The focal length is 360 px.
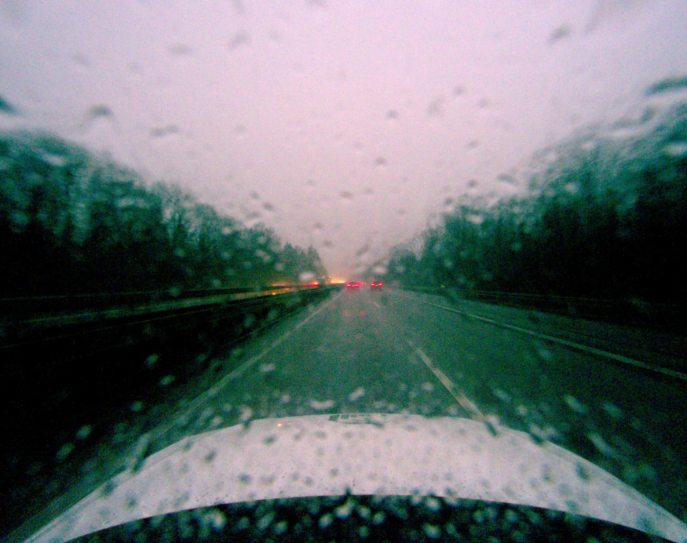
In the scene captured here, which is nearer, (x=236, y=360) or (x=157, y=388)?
(x=157, y=388)

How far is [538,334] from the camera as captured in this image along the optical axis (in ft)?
32.3

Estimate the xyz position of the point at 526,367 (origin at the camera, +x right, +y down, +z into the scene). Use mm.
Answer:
(3137, 1612, 6006)

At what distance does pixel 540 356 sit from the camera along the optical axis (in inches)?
270

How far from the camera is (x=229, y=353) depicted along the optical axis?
775 cm

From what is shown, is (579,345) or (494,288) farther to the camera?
(494,288)

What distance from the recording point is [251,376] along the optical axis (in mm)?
5893

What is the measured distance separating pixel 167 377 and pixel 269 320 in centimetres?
673

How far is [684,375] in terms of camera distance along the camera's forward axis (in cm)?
539

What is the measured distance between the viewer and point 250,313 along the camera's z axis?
1507 cm

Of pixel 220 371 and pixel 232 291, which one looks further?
pixel 232 291

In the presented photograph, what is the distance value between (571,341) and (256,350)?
7605 millimetres

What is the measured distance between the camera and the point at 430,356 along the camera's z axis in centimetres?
711

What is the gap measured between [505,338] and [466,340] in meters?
0.93

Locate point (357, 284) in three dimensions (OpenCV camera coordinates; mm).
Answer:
(2165, 1989, 55748)

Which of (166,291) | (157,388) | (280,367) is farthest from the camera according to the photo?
(166,291)

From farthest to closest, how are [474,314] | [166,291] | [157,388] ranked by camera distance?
1. [474,314]
2. [166,291]
3. [157,388]

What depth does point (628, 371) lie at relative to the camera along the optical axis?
5.71m

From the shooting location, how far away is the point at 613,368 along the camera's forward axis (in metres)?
5.91

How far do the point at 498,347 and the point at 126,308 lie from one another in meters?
7.64

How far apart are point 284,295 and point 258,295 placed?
5613mm

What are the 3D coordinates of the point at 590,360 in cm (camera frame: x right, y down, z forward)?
(465, 164, 655)

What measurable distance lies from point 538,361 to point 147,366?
6774mm
